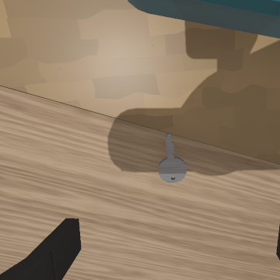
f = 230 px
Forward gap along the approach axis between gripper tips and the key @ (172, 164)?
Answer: That'd be 8.8 cm.
